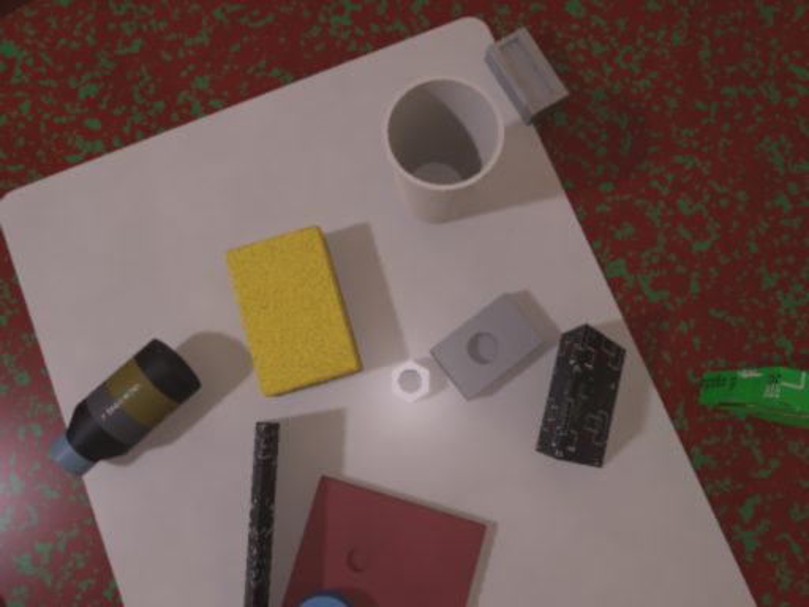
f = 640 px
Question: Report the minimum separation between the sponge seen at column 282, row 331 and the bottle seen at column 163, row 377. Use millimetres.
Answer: roughly 42 millimetres

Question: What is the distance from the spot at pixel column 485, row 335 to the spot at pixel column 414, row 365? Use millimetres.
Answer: roughly 55 millimetres

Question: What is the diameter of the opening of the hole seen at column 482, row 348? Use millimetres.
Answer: roughly 22 millimetres

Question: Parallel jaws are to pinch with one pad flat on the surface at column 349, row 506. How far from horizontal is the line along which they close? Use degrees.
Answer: roughly 90°

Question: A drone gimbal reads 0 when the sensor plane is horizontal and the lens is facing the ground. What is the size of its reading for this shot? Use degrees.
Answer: roughly 8°

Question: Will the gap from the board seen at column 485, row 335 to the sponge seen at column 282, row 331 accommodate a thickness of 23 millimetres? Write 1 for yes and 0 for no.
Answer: 1

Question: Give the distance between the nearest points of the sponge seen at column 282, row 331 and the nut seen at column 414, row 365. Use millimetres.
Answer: roughly 21 millimetres

